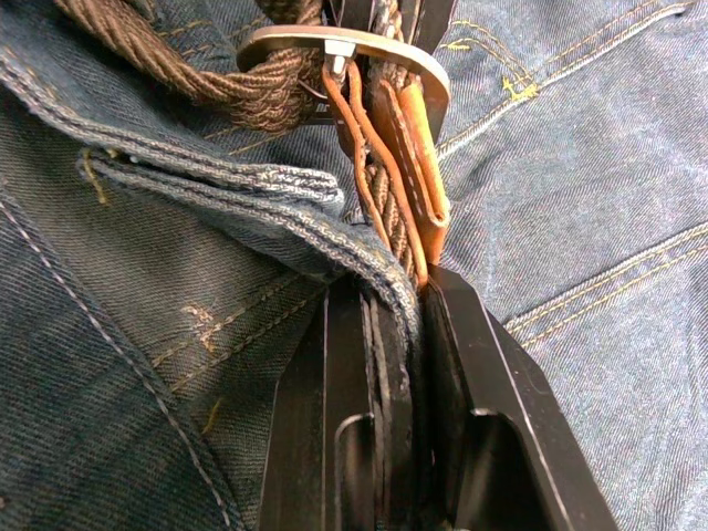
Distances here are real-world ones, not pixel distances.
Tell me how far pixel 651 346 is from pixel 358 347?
0.503ft

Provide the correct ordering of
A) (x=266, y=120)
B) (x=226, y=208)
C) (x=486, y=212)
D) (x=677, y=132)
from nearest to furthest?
1. (x=226, y=208)
2. (x=266, y=120)
3. (x=486, y=212)
4. (x=677, y=132)

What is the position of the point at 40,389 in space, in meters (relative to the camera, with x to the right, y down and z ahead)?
(-0.069, 0.028, 0.094)

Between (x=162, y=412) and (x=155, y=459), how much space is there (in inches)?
0.40

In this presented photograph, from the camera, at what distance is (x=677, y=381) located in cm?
16.7

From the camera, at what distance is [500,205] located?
0.503ft

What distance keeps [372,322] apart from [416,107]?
41 mm

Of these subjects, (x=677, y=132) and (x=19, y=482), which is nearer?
(x=19, y=482)

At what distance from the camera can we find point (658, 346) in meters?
0.17

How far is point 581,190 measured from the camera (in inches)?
6.77

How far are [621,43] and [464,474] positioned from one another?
0.704 feet

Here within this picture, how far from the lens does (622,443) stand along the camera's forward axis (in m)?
0.15

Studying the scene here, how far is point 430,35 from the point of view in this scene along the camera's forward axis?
3.52 inches

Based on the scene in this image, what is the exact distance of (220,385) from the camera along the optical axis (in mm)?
106

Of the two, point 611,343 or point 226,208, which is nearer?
point 226,208

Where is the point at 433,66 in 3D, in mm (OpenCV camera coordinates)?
(15, -38, 83)

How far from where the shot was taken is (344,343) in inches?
2.60

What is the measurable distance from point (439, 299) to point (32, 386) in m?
0.09

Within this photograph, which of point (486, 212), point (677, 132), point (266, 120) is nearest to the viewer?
point (266, 120)

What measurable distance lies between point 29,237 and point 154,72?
0.161 ft

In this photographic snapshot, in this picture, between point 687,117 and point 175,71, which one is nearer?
point 175,71

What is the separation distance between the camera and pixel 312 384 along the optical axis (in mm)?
62

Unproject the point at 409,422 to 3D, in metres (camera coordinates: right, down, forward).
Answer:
(0.008, 0.023, 0.063)
